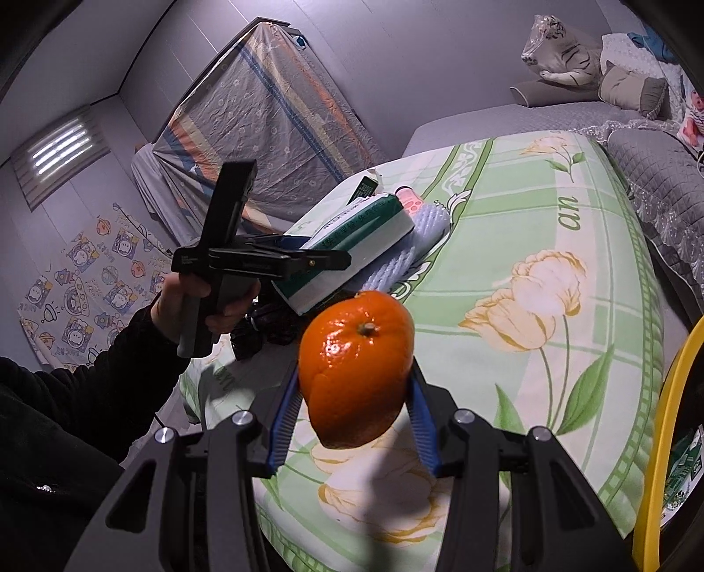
The spot at x=503, y=174 or the spot at x=264, y=161, farther from camera?
The spot at x=264, y=161
Given the spot at x=310, y=191 and the spot at x=226, y=424, return the one farther from the camera.
The spot at x=310, y=191
The spot at x=534, y=118 nearer to the lens than the spot at x=337, y=83?
Yes
Estimate how far from the lens the spot at x=298, y=345 is. Round it.
29 centimetres
Measure how far the spot at x=534, y=118 and the spot at x=298, y=345 are from each other. Round it.
139 centimetres
